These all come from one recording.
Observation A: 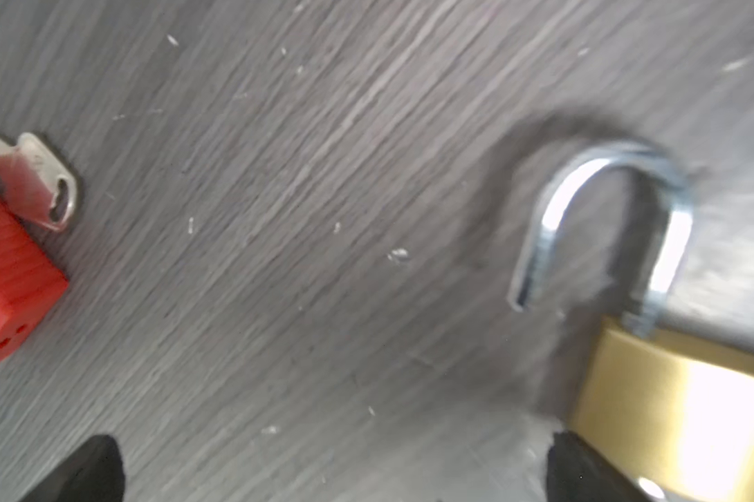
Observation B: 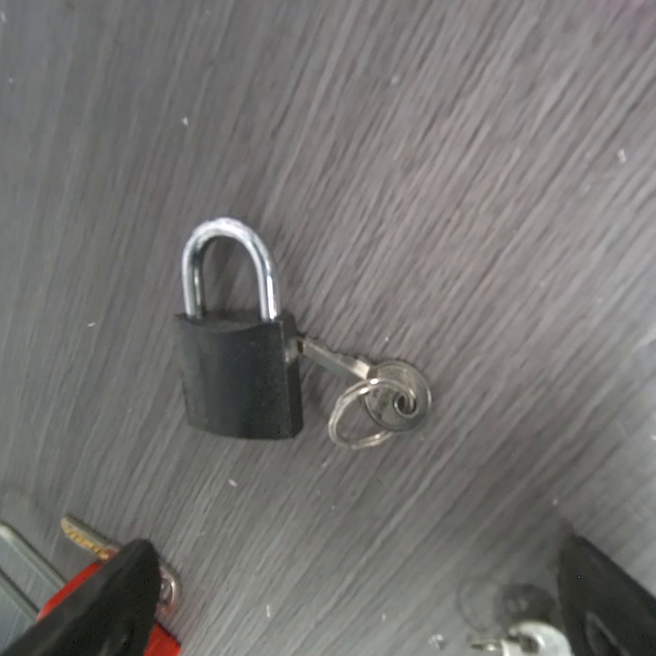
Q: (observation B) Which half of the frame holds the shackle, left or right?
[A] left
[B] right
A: A
